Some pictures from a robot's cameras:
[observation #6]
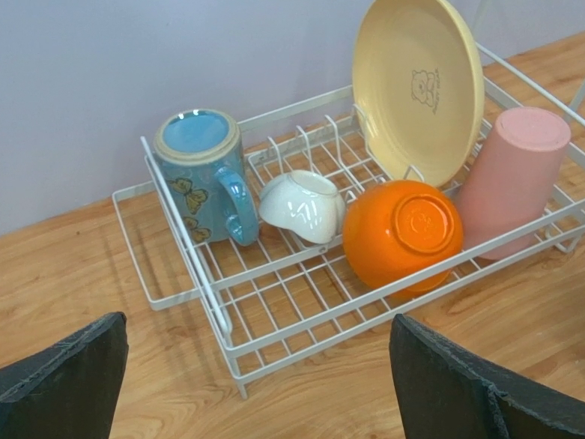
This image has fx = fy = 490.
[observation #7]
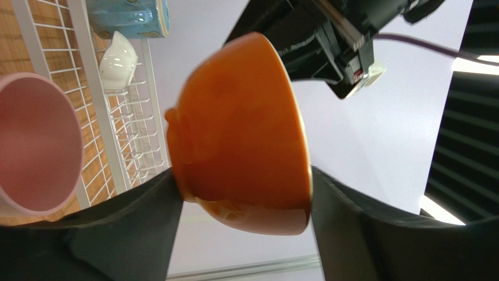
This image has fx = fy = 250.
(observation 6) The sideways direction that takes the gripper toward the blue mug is left.
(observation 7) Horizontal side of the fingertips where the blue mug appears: left
